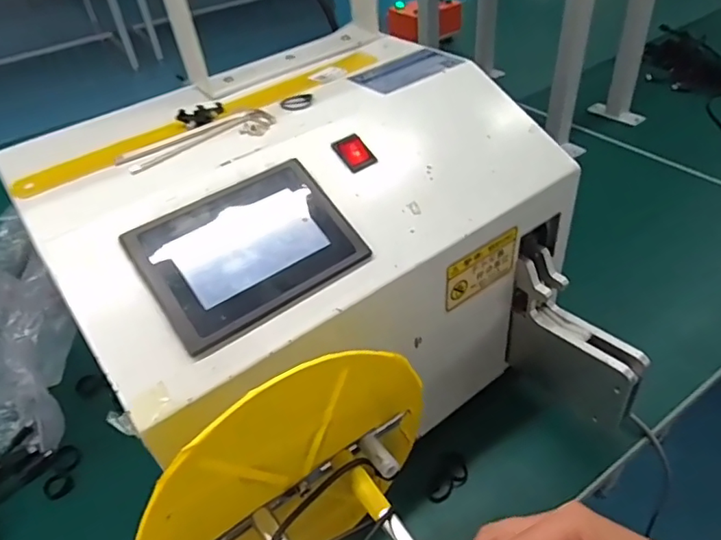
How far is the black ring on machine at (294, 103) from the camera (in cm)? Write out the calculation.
Edge pixels: (280, 106), (312, 99)
Real span ≈ 2.9 cm
Span in pixels = sqrt((312 - 280)^2 + (106 - 99)^2) = 33 px
Focal length ≈ 540 px
Depth = focal length * real span / span in pixels = 540 * 2.9 / 33 = 47.5 cm
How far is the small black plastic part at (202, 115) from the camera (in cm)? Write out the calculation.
Edge pixels: (176, 119), (223, 108)
Real span ≈ 4.1 cm
Span in pixels = sqrt((223 - 176)^2 + (119 - 108)^2) = 48 px
Depth = focal length * real span / span in pixels = 540 * 4.1 / 48 = 46.1 cm
